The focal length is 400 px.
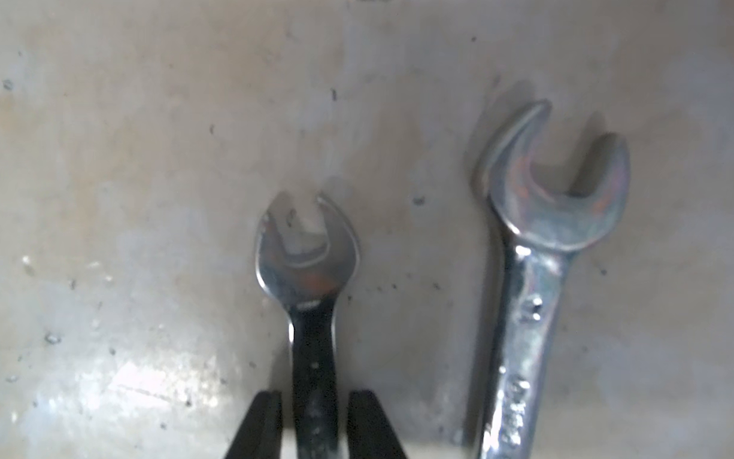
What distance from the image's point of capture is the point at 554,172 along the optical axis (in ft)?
0.316

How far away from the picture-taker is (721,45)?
3.75 inches

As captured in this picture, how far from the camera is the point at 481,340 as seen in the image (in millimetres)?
103

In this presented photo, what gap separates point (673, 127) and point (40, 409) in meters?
0.156

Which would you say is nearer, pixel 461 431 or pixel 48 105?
pixel 48 105

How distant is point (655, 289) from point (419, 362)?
0.055m

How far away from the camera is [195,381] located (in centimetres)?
9.4

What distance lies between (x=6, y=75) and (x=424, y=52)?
9.0cm

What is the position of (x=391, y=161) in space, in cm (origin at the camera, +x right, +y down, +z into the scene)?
(0.5, -1.4, 8.9)

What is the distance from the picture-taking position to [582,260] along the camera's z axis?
0.102m

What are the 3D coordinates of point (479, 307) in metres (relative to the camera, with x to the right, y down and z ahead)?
(0.024, 0.016, 0.101)

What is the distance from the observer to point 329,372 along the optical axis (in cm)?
9.4

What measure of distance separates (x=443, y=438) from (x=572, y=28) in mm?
91

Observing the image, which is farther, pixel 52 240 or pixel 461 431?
pixel 461 431

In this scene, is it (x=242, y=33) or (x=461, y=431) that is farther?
(x=461, y=431)

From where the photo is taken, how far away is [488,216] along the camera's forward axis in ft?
0.305

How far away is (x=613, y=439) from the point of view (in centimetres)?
11.4

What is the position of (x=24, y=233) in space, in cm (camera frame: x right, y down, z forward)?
(-7.8, 0.1, 7.9)

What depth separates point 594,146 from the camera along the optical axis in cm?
9.6

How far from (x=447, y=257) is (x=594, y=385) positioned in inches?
1.82

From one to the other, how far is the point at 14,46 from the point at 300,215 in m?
0.070
